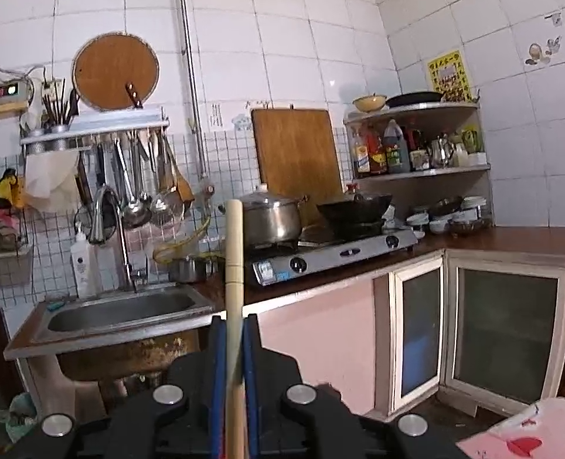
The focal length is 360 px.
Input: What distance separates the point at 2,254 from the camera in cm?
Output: 94.9 centimeters
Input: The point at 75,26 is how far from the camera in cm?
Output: 119.4 centimeters
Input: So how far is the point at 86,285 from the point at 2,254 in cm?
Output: 35.0 centimeters
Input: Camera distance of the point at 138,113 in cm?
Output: 131.6 centimeters
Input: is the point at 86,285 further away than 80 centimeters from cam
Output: yes
